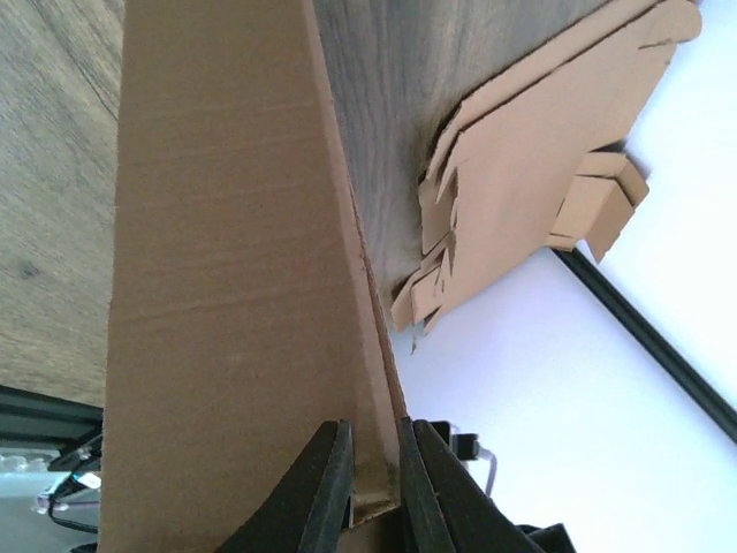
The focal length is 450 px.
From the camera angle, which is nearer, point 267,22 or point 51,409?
point 267,22

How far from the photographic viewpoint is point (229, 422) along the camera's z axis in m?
0.100

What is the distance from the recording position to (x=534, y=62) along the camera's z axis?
0.392 m

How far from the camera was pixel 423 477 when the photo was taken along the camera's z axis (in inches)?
2.62

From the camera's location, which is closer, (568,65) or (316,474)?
(316,474)

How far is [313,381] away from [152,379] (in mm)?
38

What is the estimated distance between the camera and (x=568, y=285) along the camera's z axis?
91.9 cm

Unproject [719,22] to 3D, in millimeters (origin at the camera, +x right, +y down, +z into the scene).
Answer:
(370, -276, 479)

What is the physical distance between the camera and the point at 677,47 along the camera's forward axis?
529 millimetres

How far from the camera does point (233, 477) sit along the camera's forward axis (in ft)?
0.312

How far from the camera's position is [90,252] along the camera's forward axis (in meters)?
0.271

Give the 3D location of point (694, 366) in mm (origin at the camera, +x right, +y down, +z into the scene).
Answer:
(579, 155, 802)

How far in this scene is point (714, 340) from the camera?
28.60 inches

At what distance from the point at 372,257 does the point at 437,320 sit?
1.332ft

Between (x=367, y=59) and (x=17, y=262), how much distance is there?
0.234 metres

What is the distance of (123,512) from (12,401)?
1.101ft

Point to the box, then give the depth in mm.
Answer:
[230,287], 112 mm

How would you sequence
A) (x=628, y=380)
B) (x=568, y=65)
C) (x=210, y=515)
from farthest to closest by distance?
(x=628, y=380) → (x=568, y=65) → (x=210, y=515)
